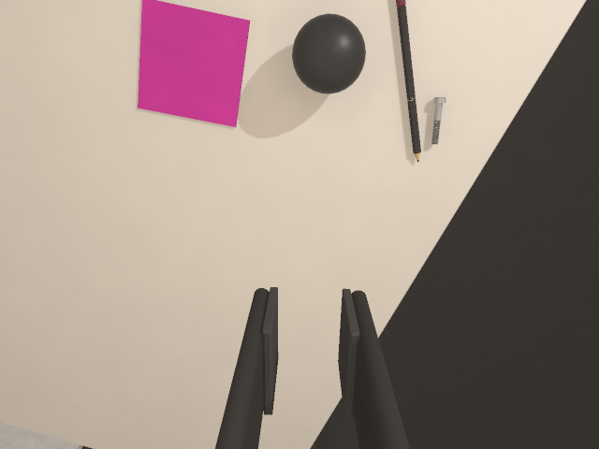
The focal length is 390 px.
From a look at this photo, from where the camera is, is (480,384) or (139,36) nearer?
(139,36)

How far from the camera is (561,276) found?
1.39 m

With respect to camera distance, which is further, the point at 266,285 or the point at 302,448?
the point at 302,448

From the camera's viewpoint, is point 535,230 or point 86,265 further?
point 535,230

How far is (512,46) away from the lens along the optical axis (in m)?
0.33

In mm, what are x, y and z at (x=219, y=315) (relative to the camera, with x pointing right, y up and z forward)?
(-87, -99, 421)

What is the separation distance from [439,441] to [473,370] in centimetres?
39.2

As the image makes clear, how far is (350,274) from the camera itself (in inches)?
15.88

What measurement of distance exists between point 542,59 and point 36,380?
61.7cm

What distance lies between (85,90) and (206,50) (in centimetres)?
11.2

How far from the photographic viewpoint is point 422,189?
14.57 inches

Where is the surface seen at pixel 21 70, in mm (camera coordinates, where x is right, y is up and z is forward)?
(-237, 131, 331)

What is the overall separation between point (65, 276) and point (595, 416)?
2077 millimetres

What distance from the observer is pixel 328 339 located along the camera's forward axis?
0.43 meters

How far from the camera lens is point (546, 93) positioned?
1.17m

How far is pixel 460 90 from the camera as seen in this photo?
338 mm

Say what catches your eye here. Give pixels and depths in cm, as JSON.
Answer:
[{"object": "pencil", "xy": [408, 77], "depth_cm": 32.7}, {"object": "ball", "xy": [328, 53], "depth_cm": 27.5}, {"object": "tile", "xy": [191, 62], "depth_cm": 32.7}, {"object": "bolt", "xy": [437, 118], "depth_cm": 33.9}]

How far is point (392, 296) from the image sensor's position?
0.41m
